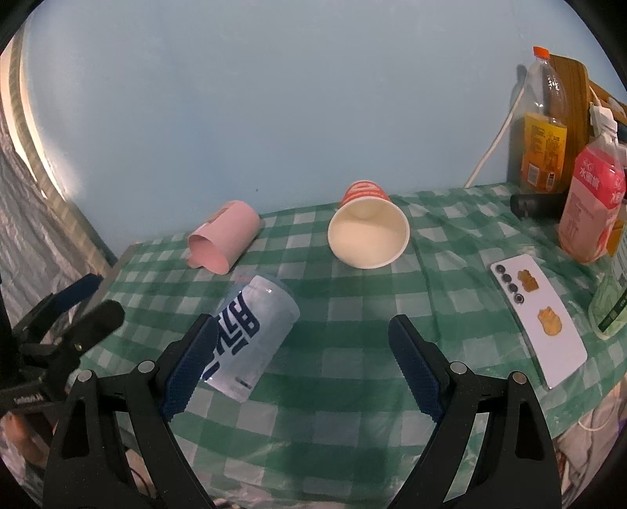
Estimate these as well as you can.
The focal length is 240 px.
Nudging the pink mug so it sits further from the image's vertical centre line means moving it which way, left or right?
left
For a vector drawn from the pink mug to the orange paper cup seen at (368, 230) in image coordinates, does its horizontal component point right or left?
right
